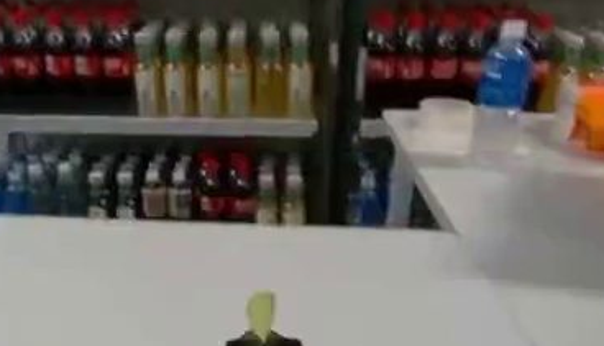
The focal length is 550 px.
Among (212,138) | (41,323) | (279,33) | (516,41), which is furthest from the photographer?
(212,138)

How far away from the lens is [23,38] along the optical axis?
1.252m

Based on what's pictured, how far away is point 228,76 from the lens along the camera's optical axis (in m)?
1.287

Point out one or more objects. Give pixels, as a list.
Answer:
- cloth tuft [261, 314]

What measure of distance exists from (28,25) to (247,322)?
1117 millimetres

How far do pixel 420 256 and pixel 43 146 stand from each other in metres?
1.302

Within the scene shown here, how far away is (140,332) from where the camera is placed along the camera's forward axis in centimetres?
41.5

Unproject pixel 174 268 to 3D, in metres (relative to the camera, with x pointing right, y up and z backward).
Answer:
(-0.124, -0.092, -0.513)

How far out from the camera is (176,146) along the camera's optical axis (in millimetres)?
1524

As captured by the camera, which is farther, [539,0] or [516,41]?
[539,0]

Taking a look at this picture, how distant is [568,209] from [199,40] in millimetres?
891

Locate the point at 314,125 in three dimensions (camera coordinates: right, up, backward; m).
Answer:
(0.025, 0.109, -1.316)

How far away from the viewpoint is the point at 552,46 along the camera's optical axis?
4.417 feet

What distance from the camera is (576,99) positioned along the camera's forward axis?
99.4 centimetres

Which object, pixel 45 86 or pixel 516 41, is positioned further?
pixel 45 86

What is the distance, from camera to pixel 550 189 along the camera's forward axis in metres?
0.779

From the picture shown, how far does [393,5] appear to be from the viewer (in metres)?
1.482

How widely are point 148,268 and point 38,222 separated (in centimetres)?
17.7
